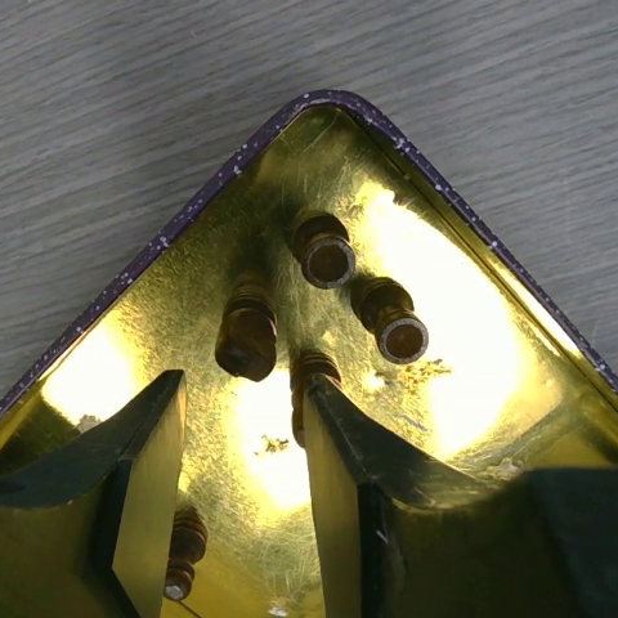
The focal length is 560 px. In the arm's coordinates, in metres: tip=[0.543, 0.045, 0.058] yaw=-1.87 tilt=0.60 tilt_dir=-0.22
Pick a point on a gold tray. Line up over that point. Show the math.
Gold tray: pixel (510, 402)
Where the gripper would land: (240, 383)
Error right in the picture ≈ 0.088 m
Error up in the picture ≈ -0.020 m
Picture right, in the arm's axes = (cos(yaw), sin(yaw)) = (cos(-1.87), sin(-1.87)) = (-0.295, -0.956)
Picture up, in the arm's axes = (-sin(yaw), cos(yaw)) = (0.956, -0.295)
Move = error right · picture right + error up · picture up = 0.088 · (-0.295, -0.956) + (-0.020) · (0.956, -0.295) = (-0.045, -0.078) m
Target = tip + move = (0.543, 0.045) + (-0.045, -0.078) = (0.498, -0.033) m
Distance to move = √((-0.045)² + (-0.078)²) = 0.090 m
Already lined up (within 0.02 m)? 0.090 ≥ 0.02, so no
